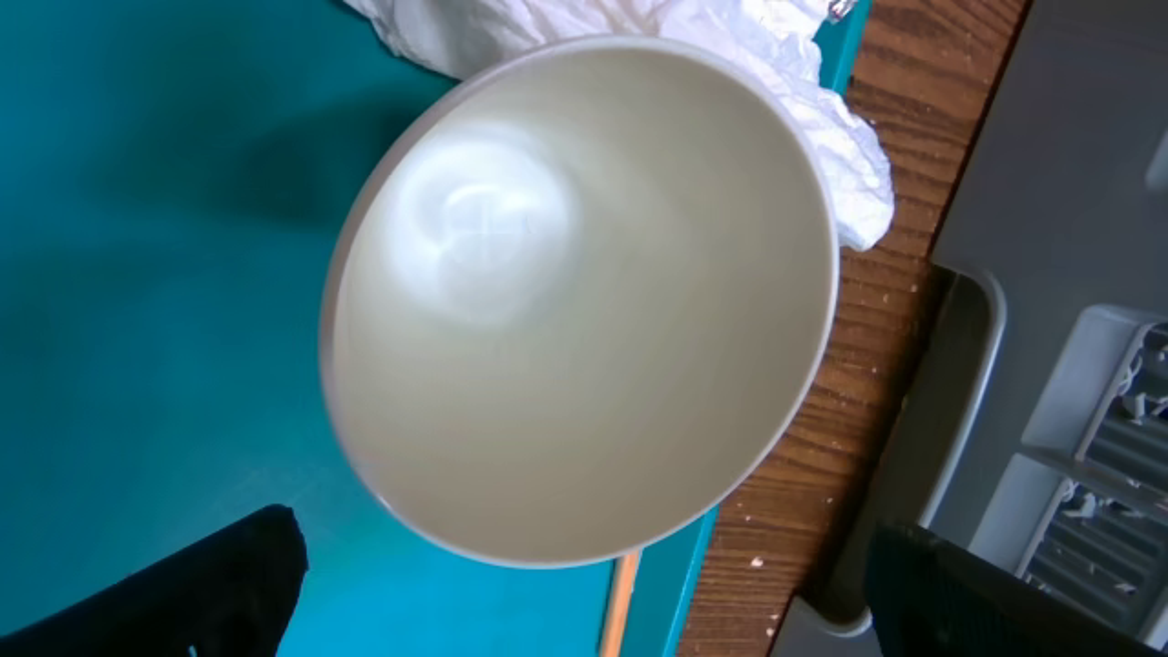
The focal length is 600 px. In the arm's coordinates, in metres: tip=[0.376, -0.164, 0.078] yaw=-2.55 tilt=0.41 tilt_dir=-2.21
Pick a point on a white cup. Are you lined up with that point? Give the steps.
White cup: at (581, 291)
Going straight down, the gripper lands at: (580, 539)
Offset right in the picture ≈ 0.018 m
Offset up in the picture ≈ 0.028 m
Picture right, in the arm's axes = (cos(yaw), sin(yaw)) = (cos(-2.55), sin(-2.55)) = (-0.830, -0.558)
Picture up, in the arm's axes = (-sin(yaw), cos(yaw)) = (0.558, -0.830)
Move = offset right × picture right + offset up × picture up = 0.018 × (-0.830, -0.558) + 0.028 × (0.558, -0.830) = (0.001, -0.033) m
New position = tip + move = (0.376, -0.164) + (0.001, -0.033) = (0.377, -0.197) m
Length of the move = √(0.001² + (-0.033)²) = 0.033 m
Lined up (within 0.02 m)? 0.033 ≥ 0.02, so no
